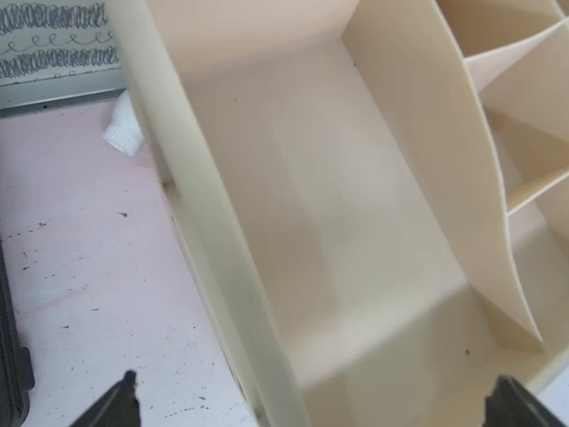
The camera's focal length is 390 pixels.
Query: What's the z-distance of the spot at pixel column 53, row 383 from the camera? Measure in cm.
Result: From the lens, the spot at pixel column 53, row 383 is about 32.4 cm away.
Query: Looking at this photo, what's the depth of the spot at pixel column 76, row 377? Measure in cm.
Result: The camera sees the spot at pixel column 76, row 377 at a depth of 32.8 cm.
Query: Looking at this photo, what's the depth of the spot at pixel column 412, row 67? Measure in cm.
Result: The spot at pixel column 412, row 67 lies at roughly 13.6 cm from the camera.
Query: Checking: how far is the spot at pixel column 450, row 166 from my camera right now? Measure in cm.
Result: The distance from the camera to the spot at pixel column 450, row 166 comes out to 13.8 cm.
Query: does the camera sit more than 8.5 cm from the spot at pixel column 412, row 275
Yes or no?
Result: yes
Query: farther from camera: the spot at pixel column 242, row 352 or the spot at pixel column 87, row 184?
Result: Given the spot at pixel column 242, row 352 and the spot at pixel column 87, row 184, the farther one from the lens is the spot at pixel column 87, row 184.
Query: Now find how far the spot at pixel column 76, row 377 is from the spot at pixel column 87, row 184. Measure in cm.
Result: The straight-line distance between the spot at pixel column 87, row 184 and the spot at pixel column 76, row 377 is 14.7 cm.
